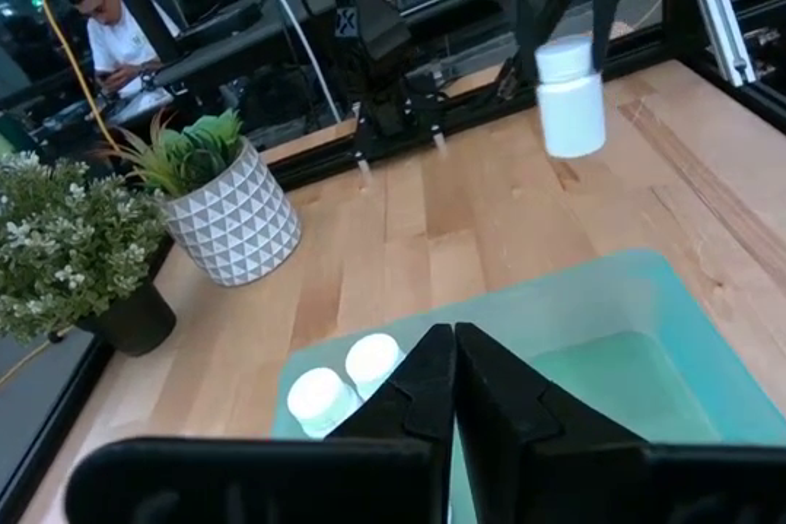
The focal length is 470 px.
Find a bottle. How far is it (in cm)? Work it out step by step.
Position in the image: (570, 91)
Edge pixels: (564, 36), (575, 157)
Size in the image = √((575 − 564)² + (157 − 36)²) = 121 px
Physical size ≈ 7.8 cm
Depth = focal length × physical size / size in the image = 470 × 7.8 / 121 = 30.3 cm
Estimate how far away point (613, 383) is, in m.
0.306
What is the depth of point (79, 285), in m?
0.403
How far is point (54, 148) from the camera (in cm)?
213.8
